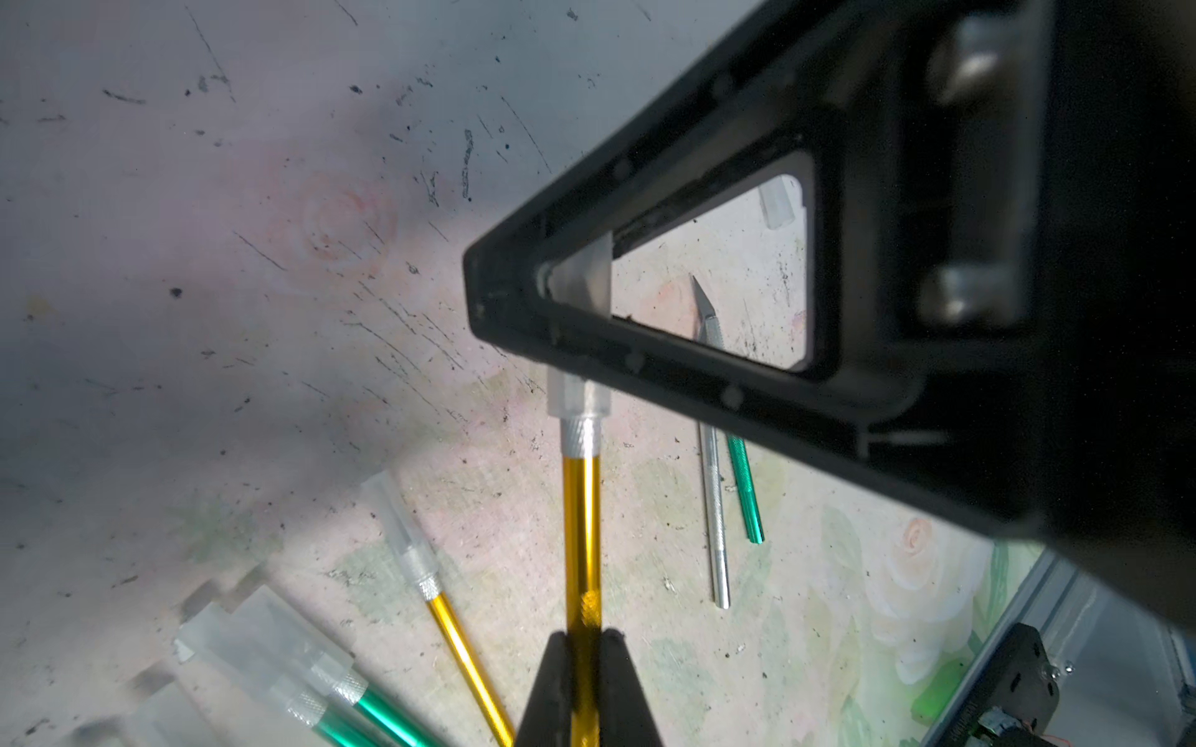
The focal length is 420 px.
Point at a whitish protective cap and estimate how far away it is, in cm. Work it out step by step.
Pixel: (408, 543)
Endpoints: (374, 476), (435, 596)
Span in pixels = sqrt((435 - 374)**2 + (596 - 476)**2) = 135 px
True span ~ 4.8 cm
Depth = focal length * true span / span in pixels = 420 * 4.8 / 135 = 14.9 cm
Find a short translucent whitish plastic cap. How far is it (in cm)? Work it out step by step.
Pixel: (301, 647)
Endpoints: (245, 600), (342, 681)
Span in pixels = sqrt((342 - 245)**2 + (681 - 600)**2) = 126 px
True span ~ 4.2 cm
Depth = focal length * true span / span in pixels = 420 * 4.2 / 126 = 14.0 cm
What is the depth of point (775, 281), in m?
0.234
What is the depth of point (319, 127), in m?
0.150
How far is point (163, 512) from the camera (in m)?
0.130
